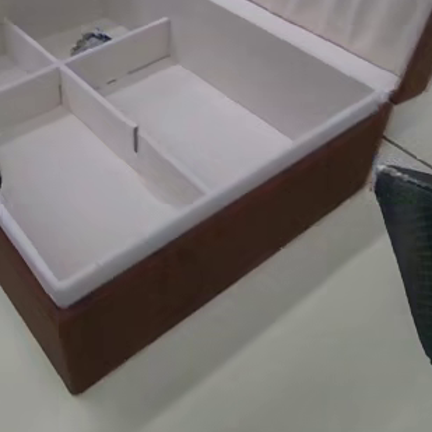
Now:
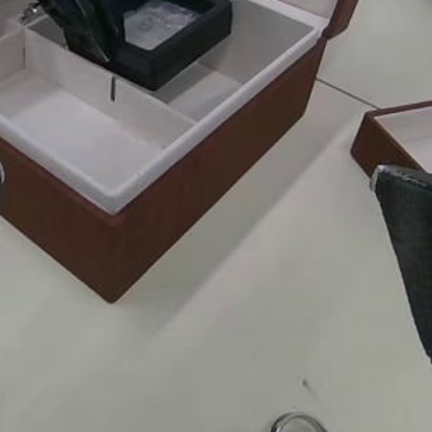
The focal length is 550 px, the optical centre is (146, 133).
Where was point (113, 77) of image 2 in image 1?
[135, 128]
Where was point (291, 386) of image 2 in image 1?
out of view
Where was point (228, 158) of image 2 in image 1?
[240, 242]
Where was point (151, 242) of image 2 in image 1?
[127, 334]
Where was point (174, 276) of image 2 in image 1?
[154, 374]
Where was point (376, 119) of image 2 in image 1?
out of view
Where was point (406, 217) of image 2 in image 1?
on the gripper
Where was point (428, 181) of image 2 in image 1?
on the gripper
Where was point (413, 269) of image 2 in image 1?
on the gripper
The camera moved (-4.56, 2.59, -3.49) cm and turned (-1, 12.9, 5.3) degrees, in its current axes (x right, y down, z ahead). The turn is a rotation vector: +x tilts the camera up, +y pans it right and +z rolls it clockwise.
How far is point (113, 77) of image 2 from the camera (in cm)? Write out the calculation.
Same point in image 1: (135, 128)
Lens distortion: small
With the camera's turn undone = (135, 128) rotated by (1, -12.9, -5.3) degrees = (8, 125)
Disparity in x = 8 - 113 = -105 px
Pixels from centre = 8 - 146 = -138 px
Depth = (focal length * move right - pixels from centre * move ahead) / disparity = (550 * (-4.56) - (-138) * (-3.49)) / (-105) = (-2508 - 481.62) / (-105) = -2989.62 / (-105) = 28.5 cm
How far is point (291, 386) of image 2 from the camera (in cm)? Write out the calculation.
Same point in image 1: out of view, so can't triangulate
Estimated depth ≈ 20.1 cm
